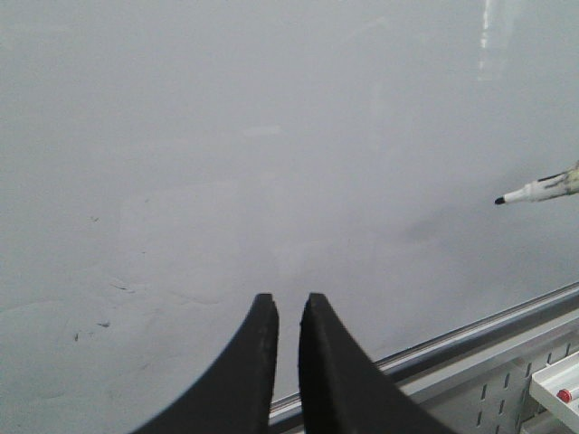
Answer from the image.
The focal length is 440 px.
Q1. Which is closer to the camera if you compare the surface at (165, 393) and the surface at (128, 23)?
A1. surface at (128, 23)

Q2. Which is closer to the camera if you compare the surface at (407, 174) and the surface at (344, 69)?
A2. surface at (344, 69)

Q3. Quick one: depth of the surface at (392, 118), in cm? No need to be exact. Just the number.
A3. 35

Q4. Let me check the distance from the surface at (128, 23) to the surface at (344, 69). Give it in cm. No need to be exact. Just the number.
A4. 15

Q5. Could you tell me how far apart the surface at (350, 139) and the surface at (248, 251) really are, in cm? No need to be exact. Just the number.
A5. 11

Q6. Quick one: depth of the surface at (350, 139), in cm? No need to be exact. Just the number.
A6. 34

